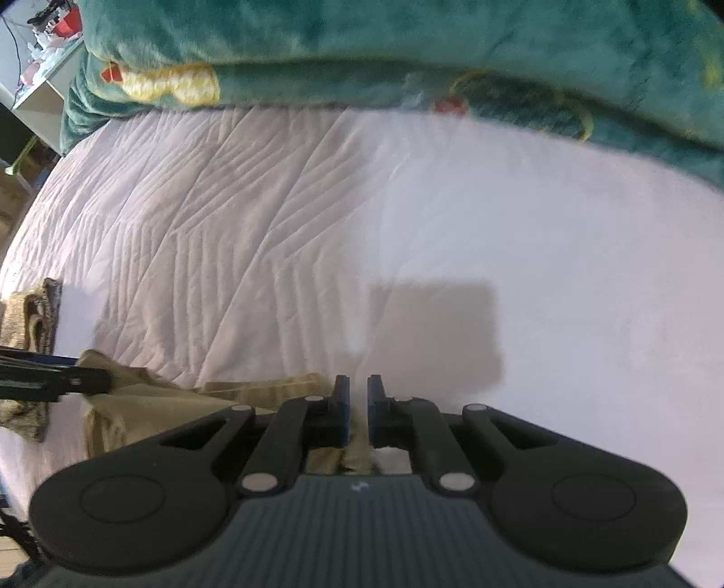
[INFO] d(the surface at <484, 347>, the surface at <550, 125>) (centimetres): 26.4
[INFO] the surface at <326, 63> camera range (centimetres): 28.6
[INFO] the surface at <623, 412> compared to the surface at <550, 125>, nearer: surface at <623, 412>
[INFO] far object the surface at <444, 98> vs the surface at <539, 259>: surface at <444, 98>
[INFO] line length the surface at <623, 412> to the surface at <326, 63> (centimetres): 43.4
